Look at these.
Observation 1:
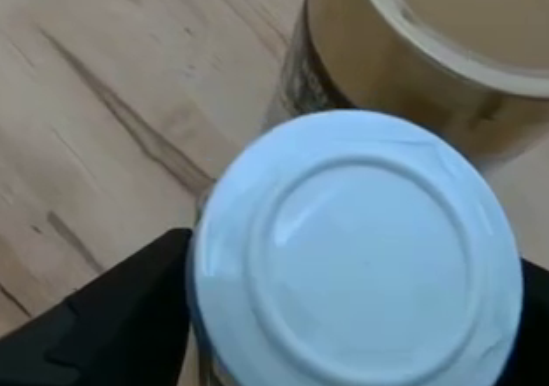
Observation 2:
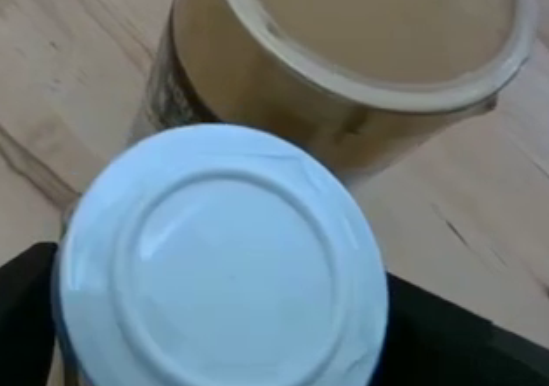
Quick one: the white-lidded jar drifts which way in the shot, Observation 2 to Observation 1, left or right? right
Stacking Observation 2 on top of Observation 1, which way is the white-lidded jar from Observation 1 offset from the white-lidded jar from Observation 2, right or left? right
